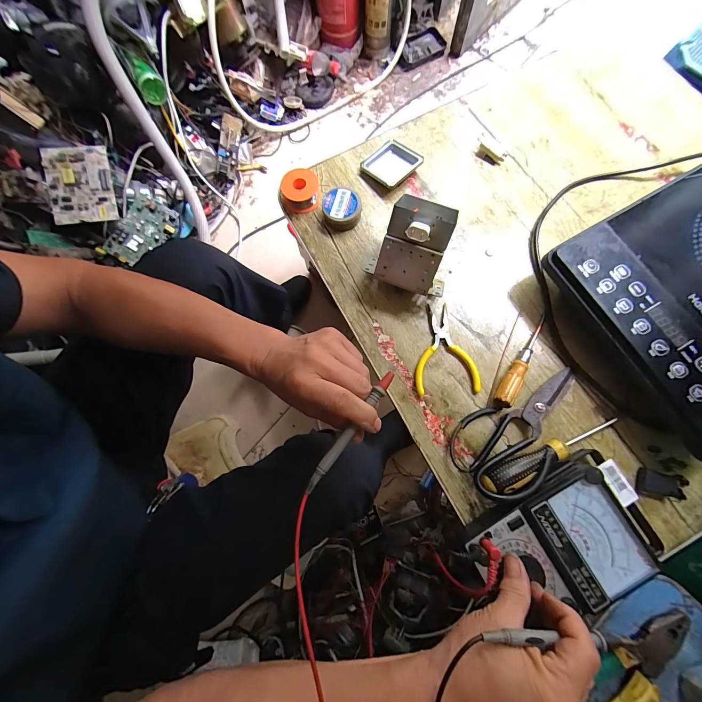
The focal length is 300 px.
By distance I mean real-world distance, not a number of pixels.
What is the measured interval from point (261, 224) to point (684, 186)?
3.156 ft

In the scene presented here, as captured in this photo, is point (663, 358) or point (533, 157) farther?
point (533, 157)

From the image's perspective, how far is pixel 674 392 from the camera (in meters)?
0.317

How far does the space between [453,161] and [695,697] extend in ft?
2.273

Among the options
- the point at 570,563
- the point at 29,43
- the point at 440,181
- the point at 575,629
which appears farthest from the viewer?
the point at 29,43

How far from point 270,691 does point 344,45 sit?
156.3cm

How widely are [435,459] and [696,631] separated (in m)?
0.329

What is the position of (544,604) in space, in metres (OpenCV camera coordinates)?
(0.174, 0.227, 0.270)

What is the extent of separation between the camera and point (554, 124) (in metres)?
0.481

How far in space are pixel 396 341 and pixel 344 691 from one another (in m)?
0.341

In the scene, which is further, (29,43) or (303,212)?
(29,43)

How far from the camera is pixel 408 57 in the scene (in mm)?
1069

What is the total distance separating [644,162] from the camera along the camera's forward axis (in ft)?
1.490

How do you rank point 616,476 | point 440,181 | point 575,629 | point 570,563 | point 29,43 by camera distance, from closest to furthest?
point 575,629 < point 570,563 < point 616,476 < point 440,181 < point 29,43

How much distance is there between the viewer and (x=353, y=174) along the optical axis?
0.471 meters

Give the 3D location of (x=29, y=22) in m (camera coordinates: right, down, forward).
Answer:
(-0.778, -0.795, 0.730)

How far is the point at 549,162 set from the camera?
0.461m

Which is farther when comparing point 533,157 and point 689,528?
point 533,157

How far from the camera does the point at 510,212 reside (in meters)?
0.445

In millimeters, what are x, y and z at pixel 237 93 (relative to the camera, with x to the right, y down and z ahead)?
(-359, -813, 950)

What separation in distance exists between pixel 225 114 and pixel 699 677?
1.429 metres

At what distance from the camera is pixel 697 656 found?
12.80 inches

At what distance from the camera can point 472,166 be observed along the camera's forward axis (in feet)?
1.523
